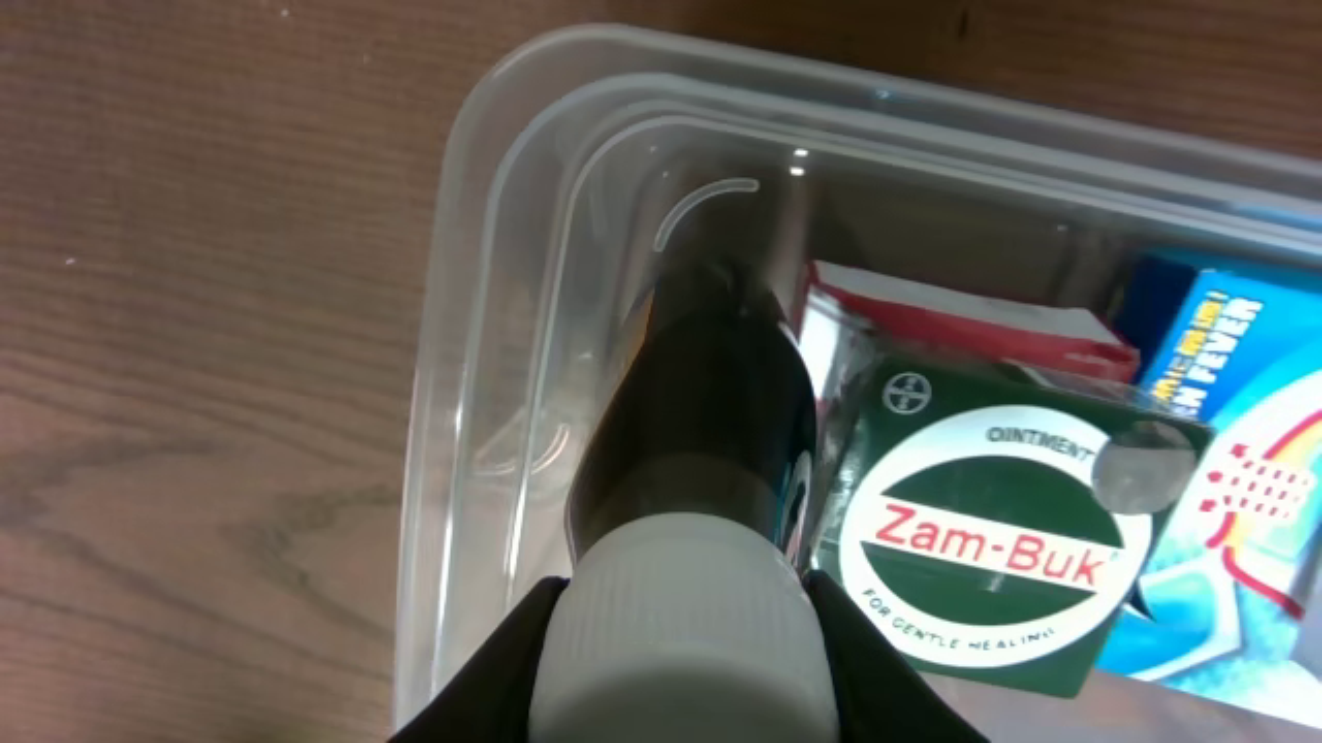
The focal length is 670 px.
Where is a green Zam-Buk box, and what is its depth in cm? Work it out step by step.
Location: (1017, 467)
Opposite edges: (836, 476), (1142, 561)
Size in the image = sqrt((1142 - 836)^2 + (561 - 476)^2) = 318 px
Actual size: about 5.9 cm
Depth = focal length * actual size / size in the image = 670 * 5.9 / 318 = 12.4 cm
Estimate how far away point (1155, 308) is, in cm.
14.7
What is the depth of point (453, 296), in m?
0.186
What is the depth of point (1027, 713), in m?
0.212
